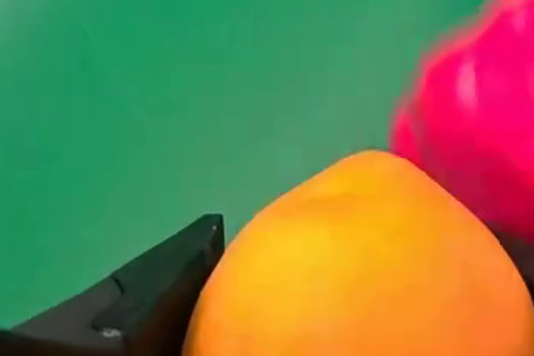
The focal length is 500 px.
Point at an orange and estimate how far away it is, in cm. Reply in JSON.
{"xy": [364, 328], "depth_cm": 6.2}
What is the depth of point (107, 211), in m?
0.17
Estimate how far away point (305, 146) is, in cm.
18.1
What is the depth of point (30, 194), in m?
0.18
